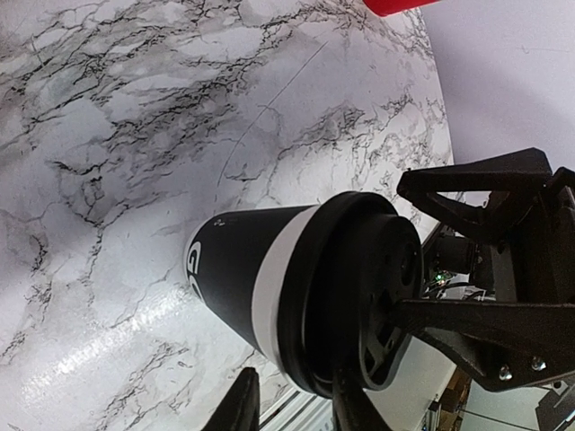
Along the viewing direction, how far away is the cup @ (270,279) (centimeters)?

Somewhere near 10 cm.

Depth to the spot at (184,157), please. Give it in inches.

Looks like 7 in.

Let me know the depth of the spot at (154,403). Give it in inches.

7 in.

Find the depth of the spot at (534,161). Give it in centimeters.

Its depth is about 11 cm.

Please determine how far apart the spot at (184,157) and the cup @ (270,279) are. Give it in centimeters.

It comes to 12 cm.

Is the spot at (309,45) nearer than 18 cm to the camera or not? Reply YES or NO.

NO

